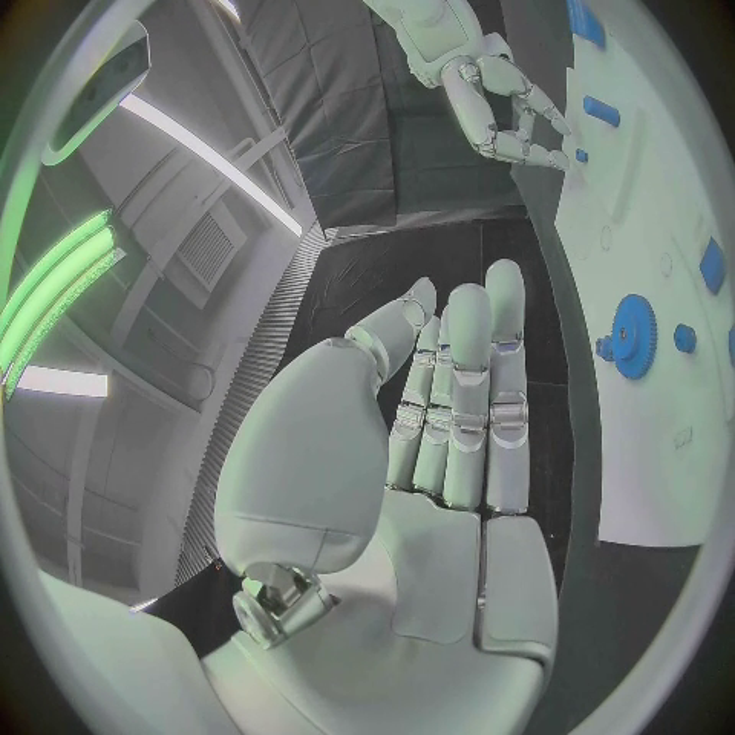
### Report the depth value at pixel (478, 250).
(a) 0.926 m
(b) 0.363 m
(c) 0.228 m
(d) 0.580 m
a

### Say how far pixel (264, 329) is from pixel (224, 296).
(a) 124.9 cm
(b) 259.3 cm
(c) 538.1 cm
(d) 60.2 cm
d

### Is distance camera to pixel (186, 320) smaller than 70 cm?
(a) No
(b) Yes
a

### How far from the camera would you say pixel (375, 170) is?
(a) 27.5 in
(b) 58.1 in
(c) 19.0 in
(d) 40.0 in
d

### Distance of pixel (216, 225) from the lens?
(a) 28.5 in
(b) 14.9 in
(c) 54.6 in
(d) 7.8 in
c

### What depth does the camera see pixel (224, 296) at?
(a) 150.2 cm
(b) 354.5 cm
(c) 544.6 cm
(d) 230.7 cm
a

